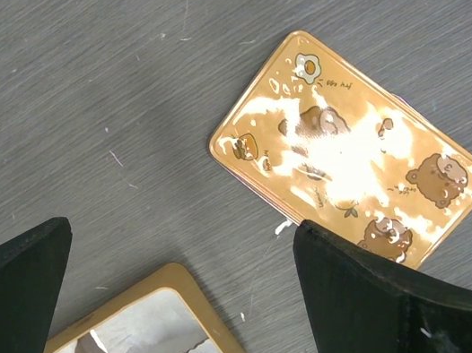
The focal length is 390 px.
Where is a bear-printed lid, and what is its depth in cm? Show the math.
Position in the image: (321, 140)
Edge pixels: (249, 87), (446, 235)
Span in pixels = sqrt((446 - 249)^2 + (235 - 87)^2) = 246 px
True span: about 18.7 cm
Depth = focal length * true span / span in pixels = 390 * 18.7 / 246 = 29.6 cm
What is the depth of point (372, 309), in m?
0.087
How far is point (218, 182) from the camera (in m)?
0.316
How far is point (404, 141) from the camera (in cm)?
28.6
